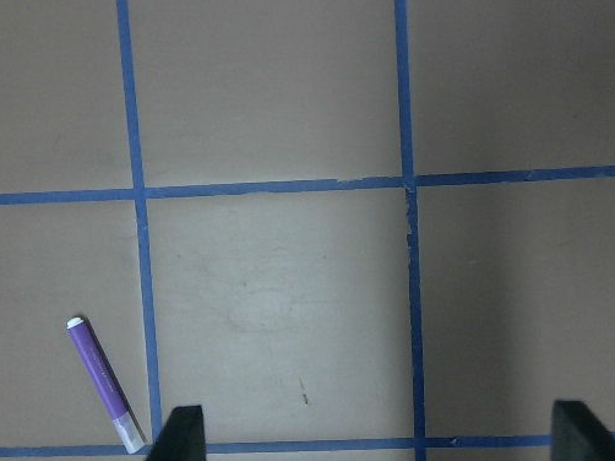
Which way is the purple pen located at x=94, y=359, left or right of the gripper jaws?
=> Left, judging by the image.
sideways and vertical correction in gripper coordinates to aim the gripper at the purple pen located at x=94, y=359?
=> It's 22.9 cm to the left and 11.7 cm down.
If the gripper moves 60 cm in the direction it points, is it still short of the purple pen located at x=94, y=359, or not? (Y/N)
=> N
